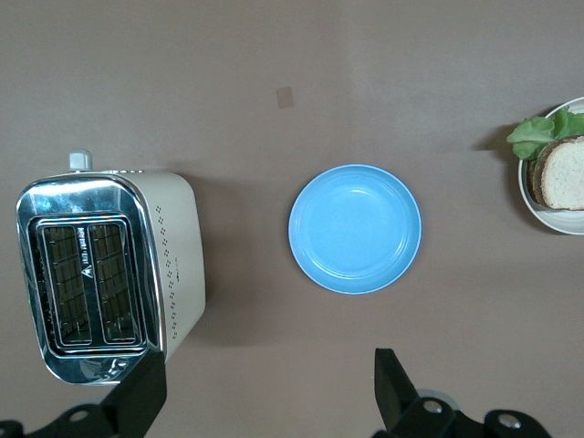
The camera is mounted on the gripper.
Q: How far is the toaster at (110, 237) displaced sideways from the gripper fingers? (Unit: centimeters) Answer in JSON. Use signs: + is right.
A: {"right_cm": -20.2}
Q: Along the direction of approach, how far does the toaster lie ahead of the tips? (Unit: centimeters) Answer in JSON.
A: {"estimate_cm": 24.3}
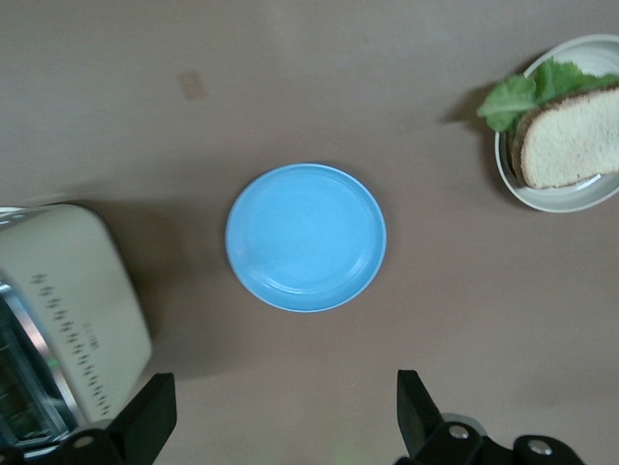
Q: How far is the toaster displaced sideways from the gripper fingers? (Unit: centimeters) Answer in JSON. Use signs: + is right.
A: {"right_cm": -22.4}
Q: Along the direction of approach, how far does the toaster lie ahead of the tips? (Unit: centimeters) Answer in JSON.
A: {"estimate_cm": 19.9}
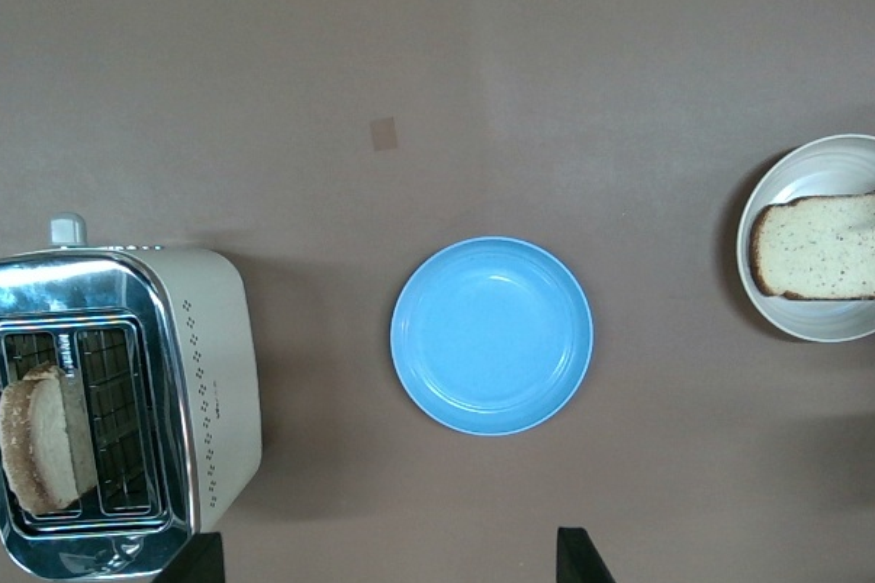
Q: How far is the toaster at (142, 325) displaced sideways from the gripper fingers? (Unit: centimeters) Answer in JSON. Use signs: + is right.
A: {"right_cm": -19.2}
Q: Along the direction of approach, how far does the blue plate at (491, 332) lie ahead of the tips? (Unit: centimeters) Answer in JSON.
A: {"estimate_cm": 40.9}
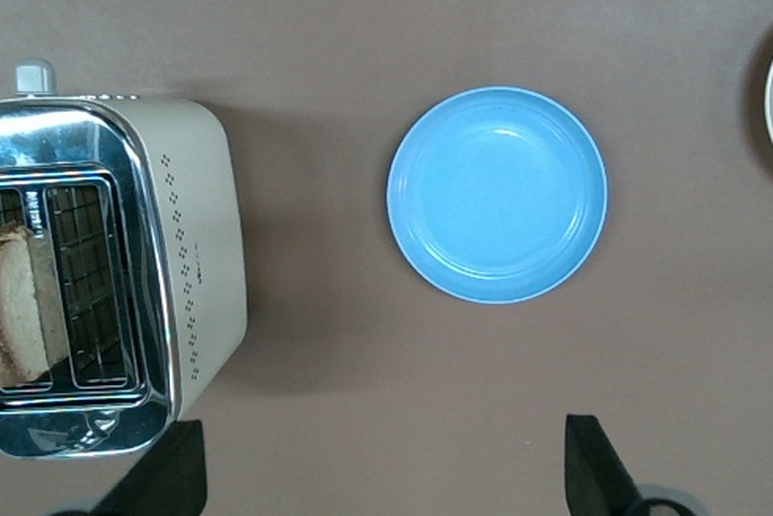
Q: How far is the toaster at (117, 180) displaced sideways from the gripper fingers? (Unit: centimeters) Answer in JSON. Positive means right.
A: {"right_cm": -19.1}
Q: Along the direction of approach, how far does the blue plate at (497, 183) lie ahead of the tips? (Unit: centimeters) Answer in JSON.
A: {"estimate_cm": 40.6}
